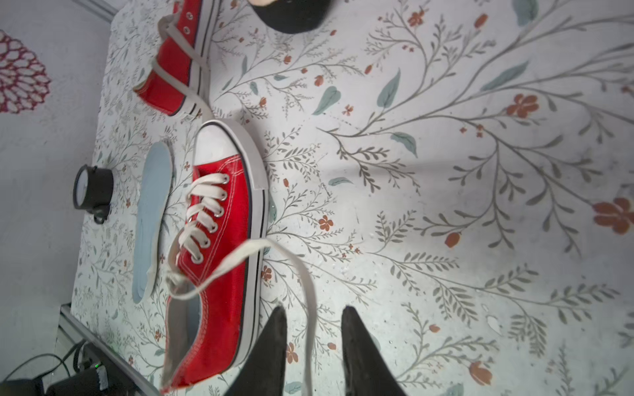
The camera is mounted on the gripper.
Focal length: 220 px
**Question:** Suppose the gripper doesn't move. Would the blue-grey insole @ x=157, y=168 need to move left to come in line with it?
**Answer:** nope

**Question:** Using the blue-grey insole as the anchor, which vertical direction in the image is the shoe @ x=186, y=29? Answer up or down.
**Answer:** up

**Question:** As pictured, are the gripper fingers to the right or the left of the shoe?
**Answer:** right

